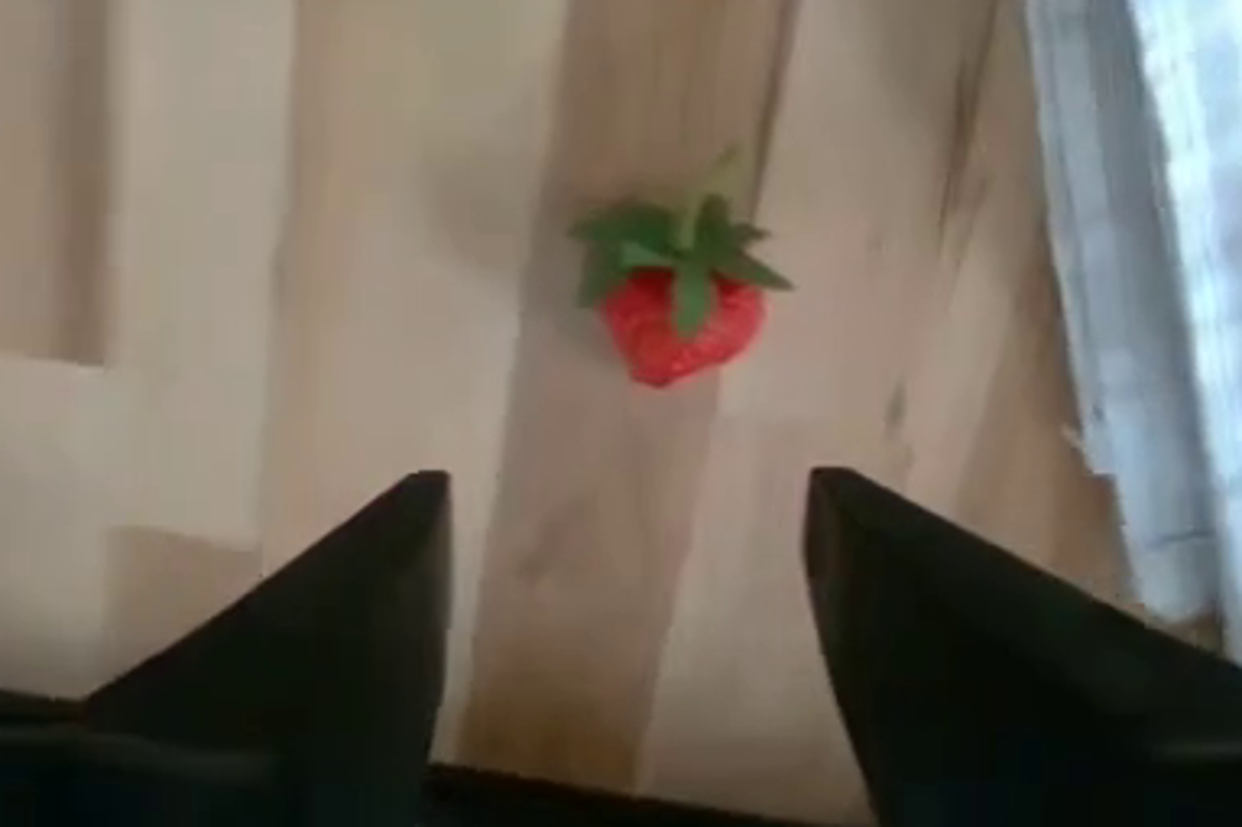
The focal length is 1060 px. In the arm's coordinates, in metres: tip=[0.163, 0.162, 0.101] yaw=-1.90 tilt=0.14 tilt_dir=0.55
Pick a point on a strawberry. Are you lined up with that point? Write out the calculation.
Strawberry: pixel (682, 303)
Going straight down, the gripper lands at: (652, 313)
Gap right in the image: about 0.005 m
Gap up in the image: about 0.002 m
Image right, in the arm's axes = (cos(yaw), sin(yaw)) = (cos(-1.90), sin(-1.90)) = (-0.323, -0.946)
Image up, in the arm's axes = (-sin(yaw), cos(yaw)) = (0.946, -0.323)
Move = gap right * image right + gap up * image up = 0.005 * (-0.323, -0.946) + 0.002 * (0.946, -0.323) = (0.000, -0.005) m
Goal = tip + move = (0.163, 0.162) + (0.000, -0.005) = (0.163, 0.157) m
Length of the move = sqrt(0.000^2 + (-0.005)^2) = 0.005 m
Lined up (within 0.02 m)? 0.005 < 0.02, so yes
